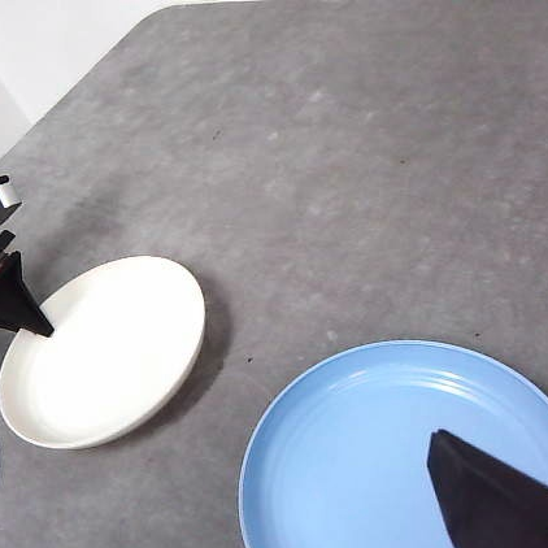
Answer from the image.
The arm's lateral step to align the jaws with the blue plate at (346, 538) is three inches right.
The white plate at (79, 386) sits sixteen inches from the gripper's fingertips.
To bring the jaws onto the blue plate at (346, 538) vertically in the wrist view, the gripper should travel seven inches down.
